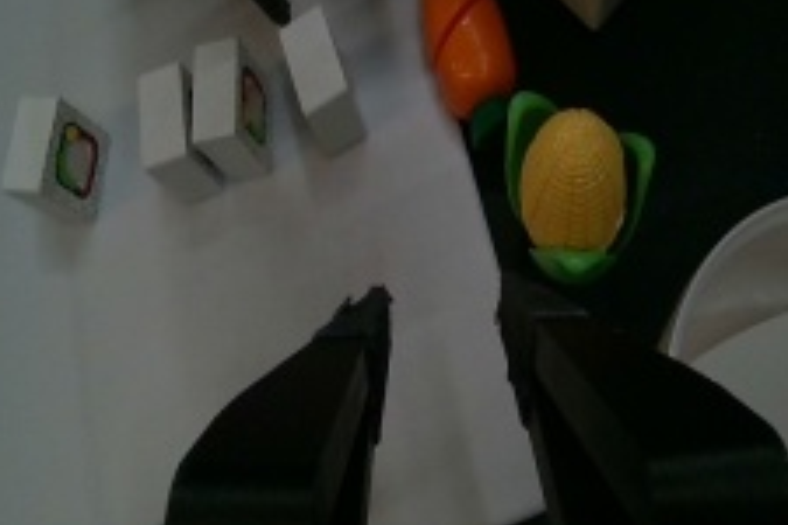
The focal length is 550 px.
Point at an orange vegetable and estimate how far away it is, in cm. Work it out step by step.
Location: (464, 33)
Opposite edges: (426, 38), (499, 13)
Apparent size = sqrt((499 - 426)^2 + (38 - 13)^2) = 77 px
Real size ≈ 3.5 cm
Distance = focal length * real size / apparent size = 550 * 3.5 / 77 = 25.0 cm
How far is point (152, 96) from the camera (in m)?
0.258
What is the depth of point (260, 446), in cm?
8.0
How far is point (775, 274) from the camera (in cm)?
21.2
